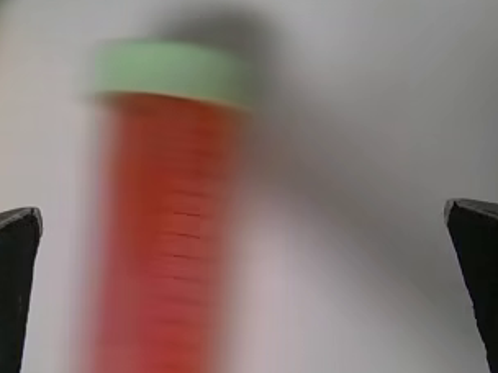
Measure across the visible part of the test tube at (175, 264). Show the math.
Actual size ≈ 2.7 cm
Endpoints: (102, 260), (223, 268)
Apparent size = √((223 − 102)² + (268 − 260)²) = 121 px
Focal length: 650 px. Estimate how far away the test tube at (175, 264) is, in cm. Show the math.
Depth = focal length × actual size ÷ apparent size = 650 × 2.7 ÷ 121 = 14.5 cm
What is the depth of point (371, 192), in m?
0.148
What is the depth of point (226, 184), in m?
0.143
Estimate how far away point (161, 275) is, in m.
0.139
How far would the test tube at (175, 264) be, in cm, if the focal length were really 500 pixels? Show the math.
Depth = focal length × actual size ÷ apparent size = 500 × 2.7 ÷ 121 = 11.2 cm
